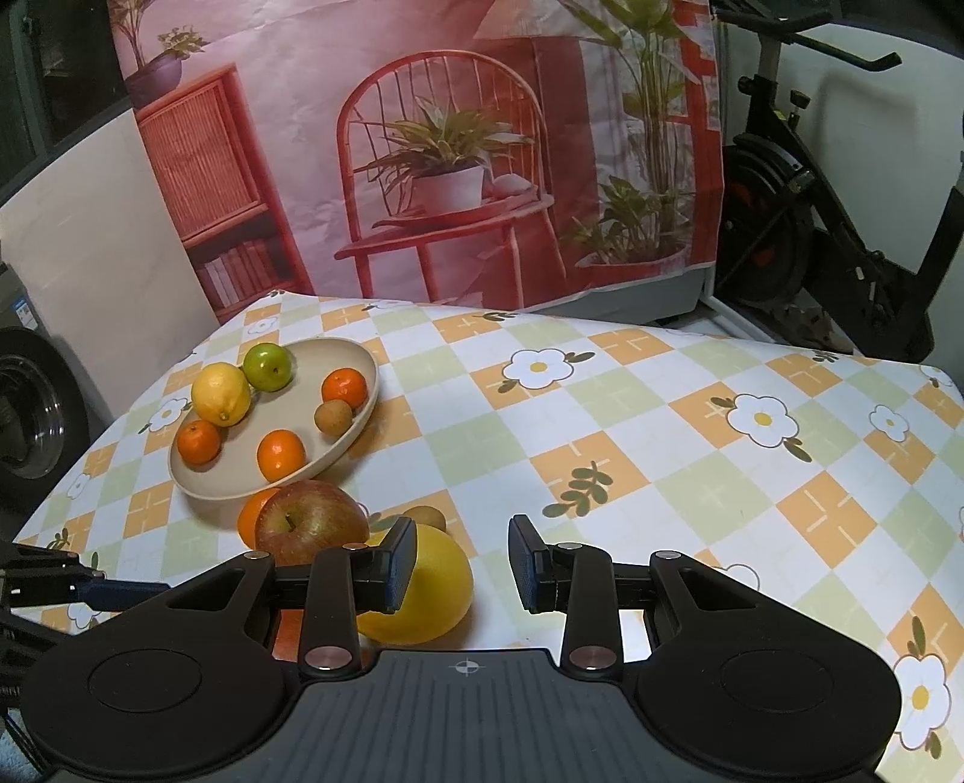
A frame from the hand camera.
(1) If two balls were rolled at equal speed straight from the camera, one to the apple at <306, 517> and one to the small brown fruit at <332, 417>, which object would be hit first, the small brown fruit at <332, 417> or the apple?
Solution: The apple.
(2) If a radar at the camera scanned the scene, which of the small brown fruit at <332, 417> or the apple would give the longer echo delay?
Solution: The small brown fruit.
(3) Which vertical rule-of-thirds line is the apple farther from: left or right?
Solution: Right.
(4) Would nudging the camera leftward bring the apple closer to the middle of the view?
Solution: Yes.
